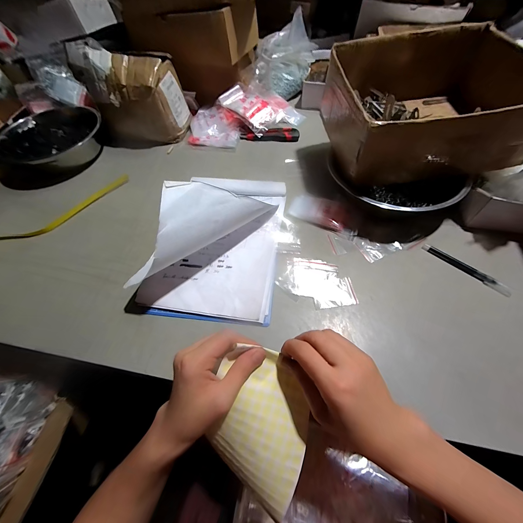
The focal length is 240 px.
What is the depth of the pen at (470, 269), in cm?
40.1
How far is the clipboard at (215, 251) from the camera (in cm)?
39.9
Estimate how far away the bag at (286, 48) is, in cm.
70.5
